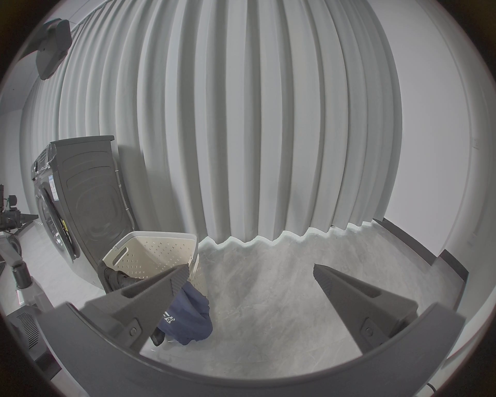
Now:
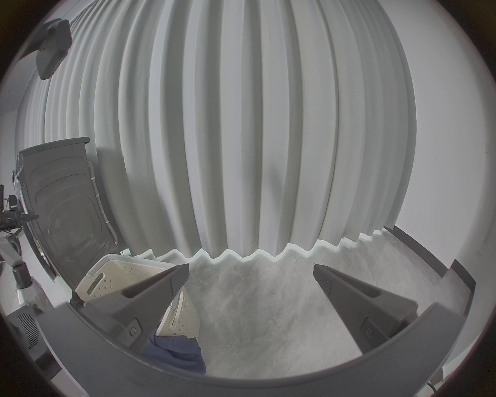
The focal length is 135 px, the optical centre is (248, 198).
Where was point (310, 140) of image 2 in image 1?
[299, 142]
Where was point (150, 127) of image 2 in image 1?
[167, 130]
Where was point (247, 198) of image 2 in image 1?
[247, 189]
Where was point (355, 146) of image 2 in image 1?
[338, 145]
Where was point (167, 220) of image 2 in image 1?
[179, 208]
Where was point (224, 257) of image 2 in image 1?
[228, 243]
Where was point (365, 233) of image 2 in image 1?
[354, 223]
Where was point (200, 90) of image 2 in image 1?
[210, 102]
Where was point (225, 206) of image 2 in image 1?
[229, 196]
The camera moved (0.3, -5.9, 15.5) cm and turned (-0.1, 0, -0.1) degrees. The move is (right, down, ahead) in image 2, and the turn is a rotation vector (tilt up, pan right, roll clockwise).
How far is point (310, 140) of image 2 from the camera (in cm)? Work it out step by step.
Match in image 1: (299, 142)
Lens distortion: too large to triangulate
Depth by eye ≈ 62.9 cm
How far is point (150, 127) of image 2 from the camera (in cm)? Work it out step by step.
Match in image 1: (167, 130)
Lens distortion: too large to triangulate
Depth by eye ≈ 55.4 cm
